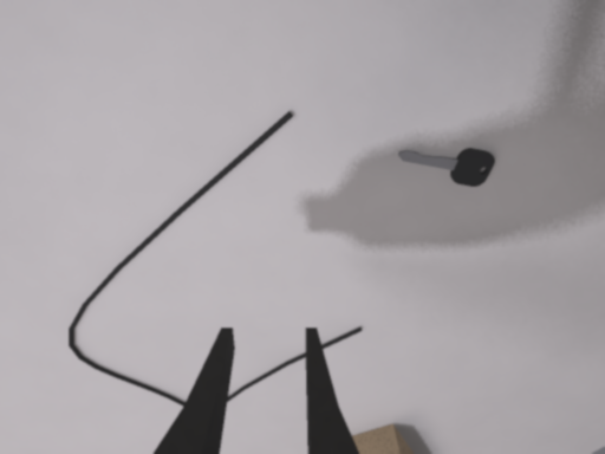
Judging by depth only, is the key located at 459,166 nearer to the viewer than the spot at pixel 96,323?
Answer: yes
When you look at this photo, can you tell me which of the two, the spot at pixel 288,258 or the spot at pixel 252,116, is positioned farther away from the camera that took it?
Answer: the spot at pixel 288,258
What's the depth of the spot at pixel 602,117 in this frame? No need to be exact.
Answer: 19 cm
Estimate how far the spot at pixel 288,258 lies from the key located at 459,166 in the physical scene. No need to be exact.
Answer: 11 cm
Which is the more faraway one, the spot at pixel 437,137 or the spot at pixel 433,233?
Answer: the spot at pixel 433,233
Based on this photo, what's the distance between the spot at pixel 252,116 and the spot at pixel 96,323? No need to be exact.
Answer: 18 cm
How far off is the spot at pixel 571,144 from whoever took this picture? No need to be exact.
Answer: 20 cm
